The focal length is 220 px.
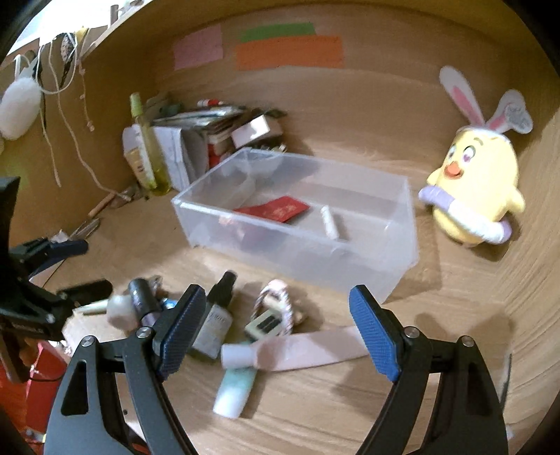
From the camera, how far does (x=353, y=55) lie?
0.25m

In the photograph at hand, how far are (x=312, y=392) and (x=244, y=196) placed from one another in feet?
0.98

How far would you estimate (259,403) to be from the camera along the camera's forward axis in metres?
0.14

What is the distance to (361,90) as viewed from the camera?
28.9 centimetres

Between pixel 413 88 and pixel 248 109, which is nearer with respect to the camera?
pixel 413 88

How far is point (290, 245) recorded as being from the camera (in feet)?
0.65

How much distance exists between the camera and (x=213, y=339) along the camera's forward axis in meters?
0.15

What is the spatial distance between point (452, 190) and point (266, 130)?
30.4 cm

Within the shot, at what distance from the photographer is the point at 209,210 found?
21.4cm

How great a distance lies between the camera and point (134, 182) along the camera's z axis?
0.45m

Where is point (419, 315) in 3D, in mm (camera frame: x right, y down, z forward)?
(153, 88, 181)

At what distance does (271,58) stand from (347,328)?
0.44 m

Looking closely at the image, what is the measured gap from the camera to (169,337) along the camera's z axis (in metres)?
0.07

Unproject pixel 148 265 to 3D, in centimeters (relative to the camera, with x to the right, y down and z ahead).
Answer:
(-17.5, 4.5, 25.9)

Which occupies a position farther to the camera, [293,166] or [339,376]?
[293,166]

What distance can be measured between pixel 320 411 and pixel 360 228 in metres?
0.23

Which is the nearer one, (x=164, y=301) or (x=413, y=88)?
(x=164, y=301)
